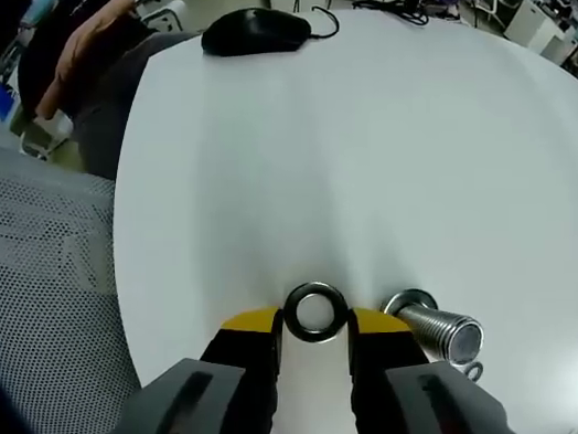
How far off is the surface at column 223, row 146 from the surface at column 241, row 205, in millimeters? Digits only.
48
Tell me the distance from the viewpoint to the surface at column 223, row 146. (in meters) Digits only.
0.156
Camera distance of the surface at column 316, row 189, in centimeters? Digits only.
14.2
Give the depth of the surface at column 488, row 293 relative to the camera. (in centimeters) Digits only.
11.2
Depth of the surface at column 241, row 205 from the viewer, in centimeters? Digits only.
14.4
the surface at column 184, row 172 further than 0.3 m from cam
Nope.
